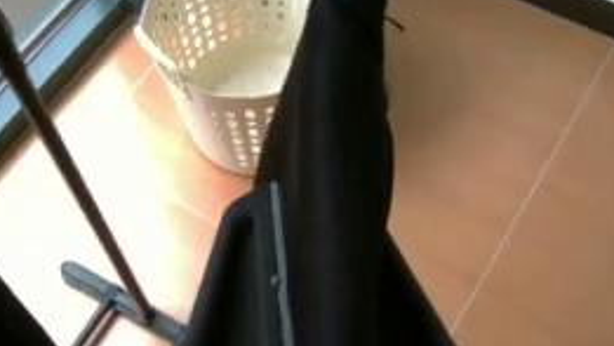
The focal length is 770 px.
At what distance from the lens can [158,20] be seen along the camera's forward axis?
1396mm

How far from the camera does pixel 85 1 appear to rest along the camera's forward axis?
1668 millimetres

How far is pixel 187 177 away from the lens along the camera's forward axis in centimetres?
154.9

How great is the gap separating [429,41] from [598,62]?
356mm

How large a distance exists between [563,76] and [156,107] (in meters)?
0.863

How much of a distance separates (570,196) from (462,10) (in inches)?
19.88

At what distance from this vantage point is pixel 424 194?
1.529 m

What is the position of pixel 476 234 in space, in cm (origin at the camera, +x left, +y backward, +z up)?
(-31.9, -148.3, -11.9)

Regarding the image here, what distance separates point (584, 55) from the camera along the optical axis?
1.702 metres

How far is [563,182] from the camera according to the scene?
154.1cm

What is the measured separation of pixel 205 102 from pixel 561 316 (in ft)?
2.426

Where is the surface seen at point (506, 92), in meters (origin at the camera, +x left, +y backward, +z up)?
(-0.412, -1.654, 0.164)

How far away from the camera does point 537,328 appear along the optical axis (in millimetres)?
1383

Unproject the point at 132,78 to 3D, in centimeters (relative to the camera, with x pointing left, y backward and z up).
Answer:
(38.8, -168.3, 20.7)

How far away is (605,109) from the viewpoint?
1630 millimetres

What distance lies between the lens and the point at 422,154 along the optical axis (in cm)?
157.6
